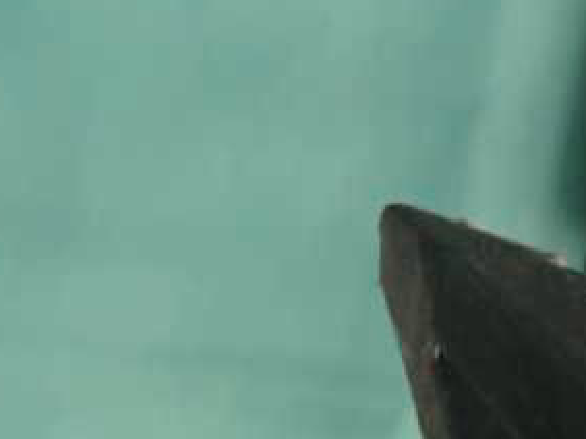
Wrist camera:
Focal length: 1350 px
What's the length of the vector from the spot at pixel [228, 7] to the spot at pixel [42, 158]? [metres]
0.069 metres
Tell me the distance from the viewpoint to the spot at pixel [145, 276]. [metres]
0.394 metres
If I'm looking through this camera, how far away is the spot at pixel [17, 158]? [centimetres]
38.1 centimetres
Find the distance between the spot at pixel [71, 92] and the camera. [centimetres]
37.6 centimetres
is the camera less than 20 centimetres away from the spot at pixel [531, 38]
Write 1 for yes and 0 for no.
0
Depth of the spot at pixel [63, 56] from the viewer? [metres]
0.373 metres
